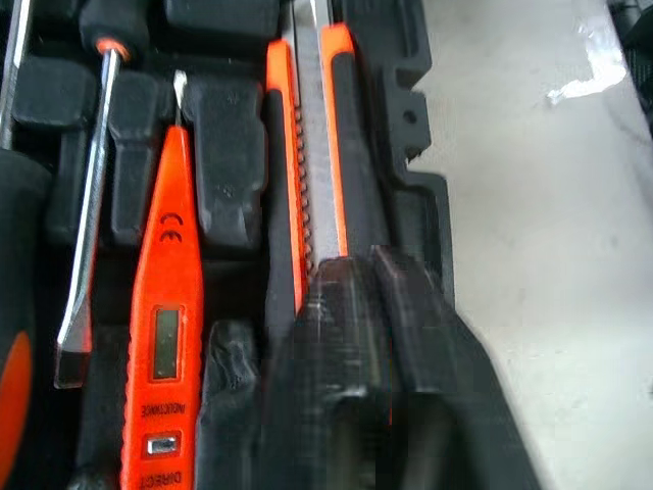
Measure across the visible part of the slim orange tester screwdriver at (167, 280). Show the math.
Physical size ≈ 1.4 cm
Endpoints: (136, 279), (201, 283)
Size in the image = √((201 - 136)² + (283 - 279)²) = 65 px
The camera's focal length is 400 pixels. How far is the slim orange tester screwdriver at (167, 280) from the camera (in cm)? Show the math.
Distance from the camera = focal length · physical size / size in the image = 400 · 1.4 / 65 = 8.6 cm
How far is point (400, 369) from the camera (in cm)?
5.8
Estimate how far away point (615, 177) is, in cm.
16.6
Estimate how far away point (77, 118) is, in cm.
9.7
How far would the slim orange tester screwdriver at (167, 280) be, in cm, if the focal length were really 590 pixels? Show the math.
Distance from the camera = focal length · physical size / size in the image = 590 · 1.4 / 65 = 12.7 cm
